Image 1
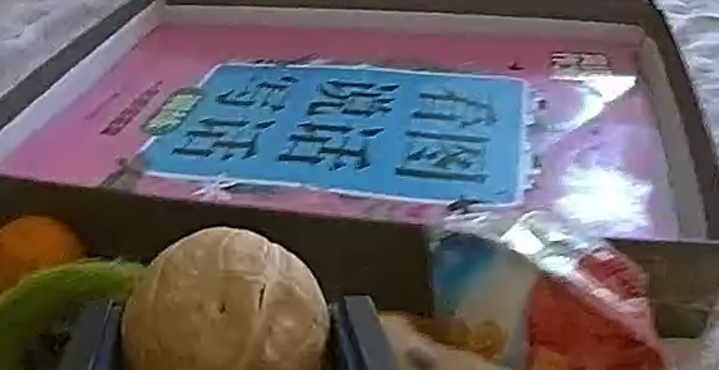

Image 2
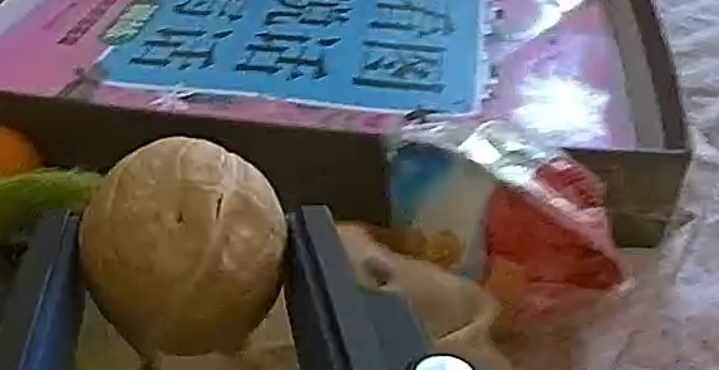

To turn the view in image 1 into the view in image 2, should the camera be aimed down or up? Down.
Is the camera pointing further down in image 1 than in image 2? No.
